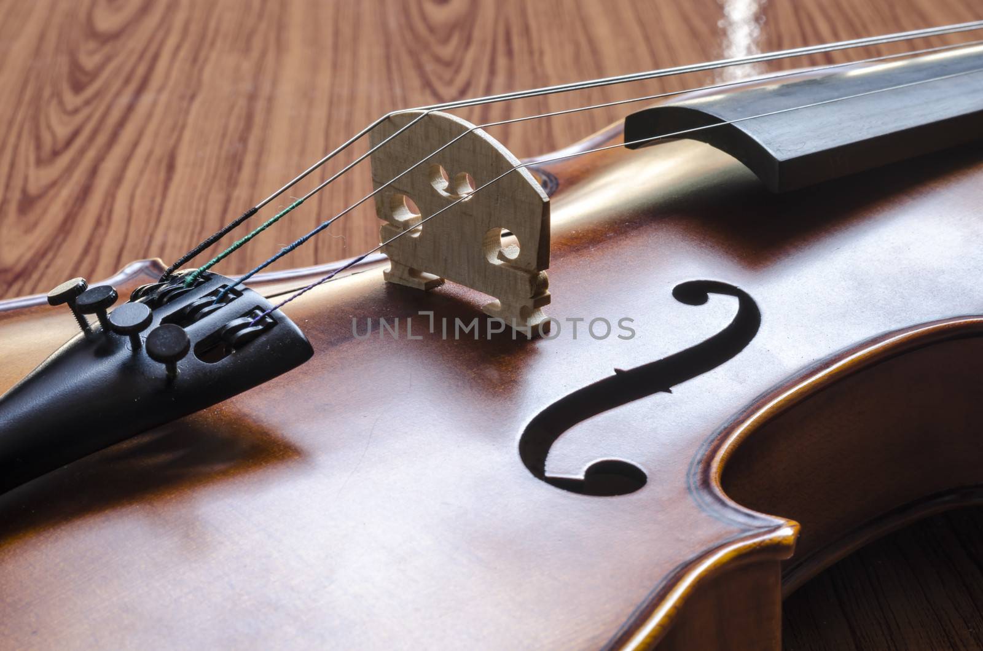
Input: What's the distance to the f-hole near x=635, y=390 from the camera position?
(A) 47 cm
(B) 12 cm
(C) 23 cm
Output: (C)
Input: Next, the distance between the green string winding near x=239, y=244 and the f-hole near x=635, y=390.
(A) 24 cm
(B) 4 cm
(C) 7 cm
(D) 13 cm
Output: (C)
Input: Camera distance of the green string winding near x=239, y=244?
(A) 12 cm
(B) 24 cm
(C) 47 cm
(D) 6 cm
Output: (B)
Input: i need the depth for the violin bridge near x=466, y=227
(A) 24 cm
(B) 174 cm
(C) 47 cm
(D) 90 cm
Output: (A)
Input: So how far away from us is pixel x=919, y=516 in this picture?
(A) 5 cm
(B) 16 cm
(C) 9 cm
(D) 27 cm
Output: (D)
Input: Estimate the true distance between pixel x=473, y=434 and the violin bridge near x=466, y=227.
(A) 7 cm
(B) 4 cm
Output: (B)
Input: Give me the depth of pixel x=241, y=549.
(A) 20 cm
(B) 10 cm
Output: (A)
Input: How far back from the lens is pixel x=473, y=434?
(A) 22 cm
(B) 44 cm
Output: (A)
